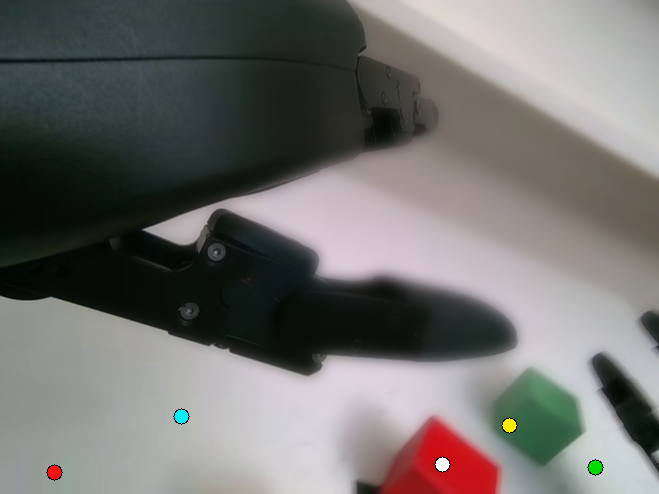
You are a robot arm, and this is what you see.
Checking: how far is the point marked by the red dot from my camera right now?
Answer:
Approx. 183 millimeters
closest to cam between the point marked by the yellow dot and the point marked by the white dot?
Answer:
The point marked by the white dot
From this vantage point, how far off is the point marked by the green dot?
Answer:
Approx. 364 millimeters
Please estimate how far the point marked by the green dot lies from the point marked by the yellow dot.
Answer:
Approx. 112 millimeters
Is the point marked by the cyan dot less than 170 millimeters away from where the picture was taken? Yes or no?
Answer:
No
